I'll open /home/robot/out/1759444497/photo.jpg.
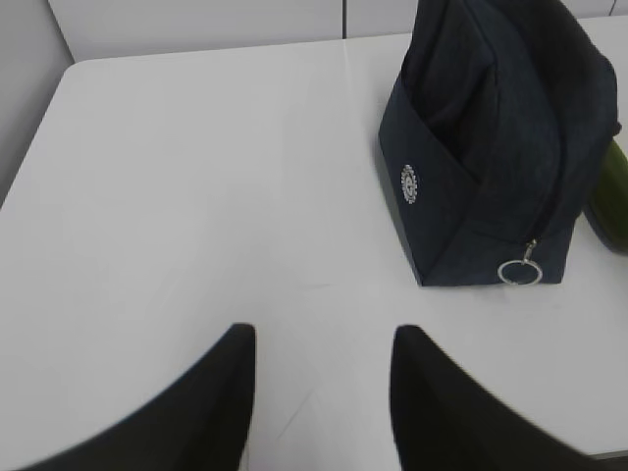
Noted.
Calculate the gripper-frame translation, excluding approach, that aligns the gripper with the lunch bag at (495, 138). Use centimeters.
Right by 11 cm, up by 1 cm
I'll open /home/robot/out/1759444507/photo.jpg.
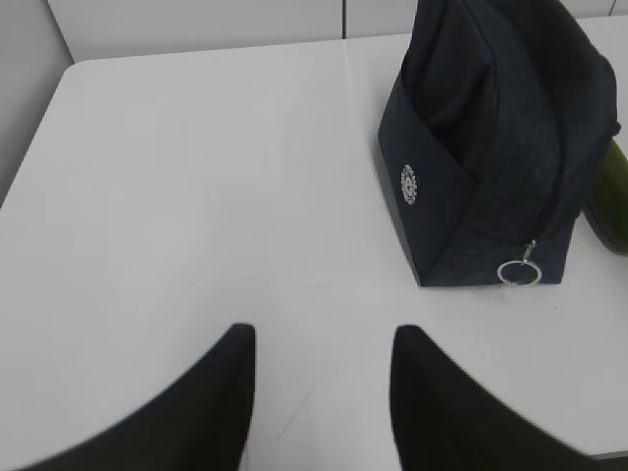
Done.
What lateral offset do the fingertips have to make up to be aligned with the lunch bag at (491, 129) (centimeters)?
Right by 11 cm
